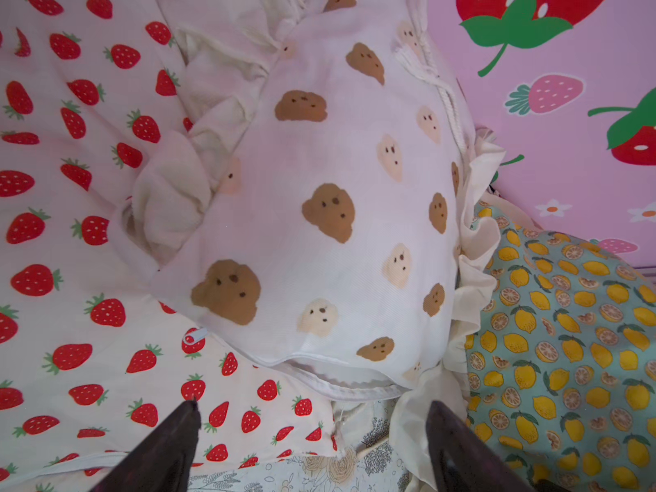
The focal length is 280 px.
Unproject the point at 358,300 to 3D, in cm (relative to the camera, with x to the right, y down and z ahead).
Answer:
(2.4, 4.1, 21.8)

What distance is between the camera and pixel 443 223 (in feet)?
0.947

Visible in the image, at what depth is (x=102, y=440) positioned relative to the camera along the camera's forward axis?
186 millimetres

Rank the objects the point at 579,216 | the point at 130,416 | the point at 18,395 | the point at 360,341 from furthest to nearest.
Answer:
the point at 579,216, the point at 360,341, the point at 130,416, the point at 18,395

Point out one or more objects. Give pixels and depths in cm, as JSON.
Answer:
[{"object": "strawberry pillowcase", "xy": [37, 276], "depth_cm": 14.3}, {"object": "lemon pillowcase", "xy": [591, 361], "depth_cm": 29.9}, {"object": "bear-head pillowcase", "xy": [315, 256], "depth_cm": 18.3}]

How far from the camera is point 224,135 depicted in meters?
0.188

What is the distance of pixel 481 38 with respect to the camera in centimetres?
42.8

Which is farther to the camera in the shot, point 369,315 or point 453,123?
point 453,123

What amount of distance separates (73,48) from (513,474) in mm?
292

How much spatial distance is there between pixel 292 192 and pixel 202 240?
0.062 metres

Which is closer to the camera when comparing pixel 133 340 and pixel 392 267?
pixel 133 340

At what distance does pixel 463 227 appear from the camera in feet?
1.074

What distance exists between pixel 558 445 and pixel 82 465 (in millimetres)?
440

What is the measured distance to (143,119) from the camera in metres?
0.192

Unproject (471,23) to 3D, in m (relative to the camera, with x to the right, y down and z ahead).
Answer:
(0.207, -0.300, 0.418)

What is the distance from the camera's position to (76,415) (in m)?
0.168

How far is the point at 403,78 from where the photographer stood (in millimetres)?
270

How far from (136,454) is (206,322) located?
0.316 feet
